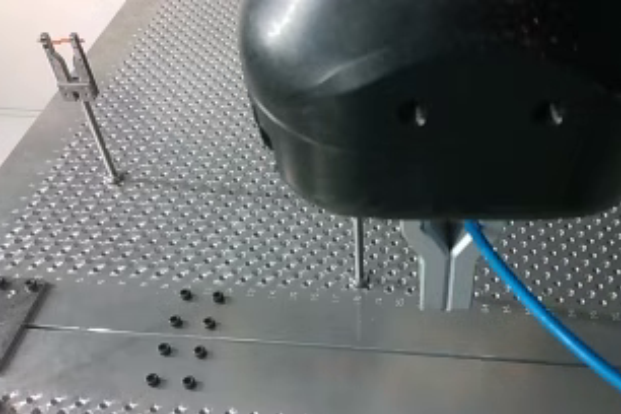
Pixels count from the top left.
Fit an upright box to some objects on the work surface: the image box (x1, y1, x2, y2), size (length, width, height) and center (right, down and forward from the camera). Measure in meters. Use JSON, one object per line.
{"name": "metal post", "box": [353, 217, 367, 288], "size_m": [0.020, 0.009, 0.066], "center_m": [0.047, 0.046, 0.565]}

